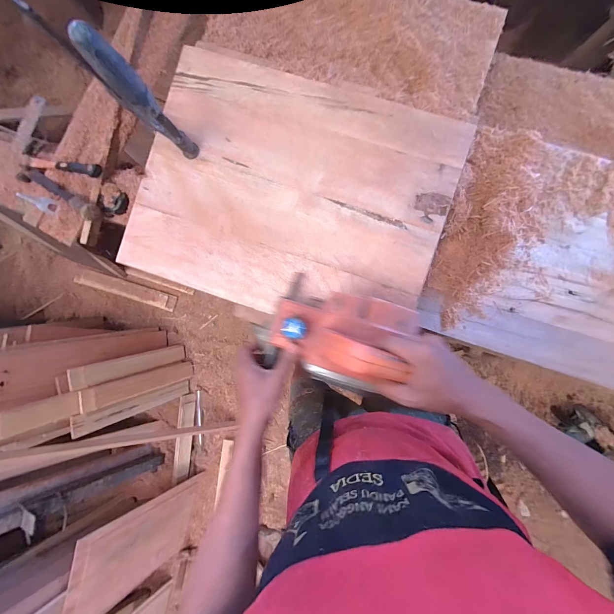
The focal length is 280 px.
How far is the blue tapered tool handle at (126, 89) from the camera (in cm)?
38.7
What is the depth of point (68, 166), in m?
0.684
